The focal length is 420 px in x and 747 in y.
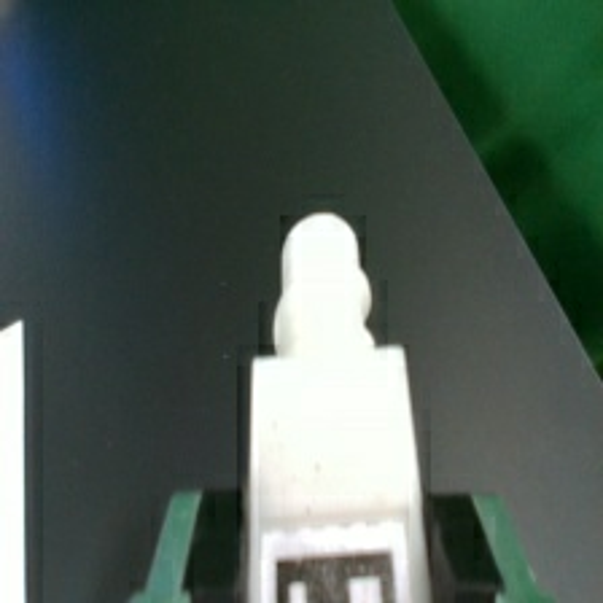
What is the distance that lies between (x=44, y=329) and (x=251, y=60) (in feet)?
0.494

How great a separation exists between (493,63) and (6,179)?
50.9 cm

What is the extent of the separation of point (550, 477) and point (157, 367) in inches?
6.80

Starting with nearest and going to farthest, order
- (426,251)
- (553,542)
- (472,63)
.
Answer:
(553,542), (426,251), (472,63)

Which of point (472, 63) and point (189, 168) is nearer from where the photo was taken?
point (189, 168)

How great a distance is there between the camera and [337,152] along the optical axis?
24.6 cm

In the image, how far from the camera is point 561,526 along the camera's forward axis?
169 millimetres

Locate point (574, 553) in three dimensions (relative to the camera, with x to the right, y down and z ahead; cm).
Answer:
(10.4, 5.6, 16.5)

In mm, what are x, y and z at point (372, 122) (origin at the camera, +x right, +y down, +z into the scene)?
(40, -58, 253)

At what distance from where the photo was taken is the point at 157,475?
0.179m

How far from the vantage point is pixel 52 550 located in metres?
0.168

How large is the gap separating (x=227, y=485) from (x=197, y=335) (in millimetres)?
48

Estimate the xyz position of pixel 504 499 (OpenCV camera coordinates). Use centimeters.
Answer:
(8.1, 4.6, 17.3)

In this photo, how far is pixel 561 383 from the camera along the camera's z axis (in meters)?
0.191

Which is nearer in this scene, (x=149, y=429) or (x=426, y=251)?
(x=149, y=429)

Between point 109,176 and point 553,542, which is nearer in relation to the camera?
point 553,542

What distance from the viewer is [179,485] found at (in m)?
0.177

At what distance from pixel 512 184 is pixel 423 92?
0.330m

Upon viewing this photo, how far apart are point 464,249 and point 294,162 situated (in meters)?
0.096

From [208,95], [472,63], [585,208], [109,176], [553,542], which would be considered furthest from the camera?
[472,63]

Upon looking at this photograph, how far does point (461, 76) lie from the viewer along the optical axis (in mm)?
558

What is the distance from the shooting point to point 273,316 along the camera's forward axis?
0.207 m

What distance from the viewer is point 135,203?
236 mm
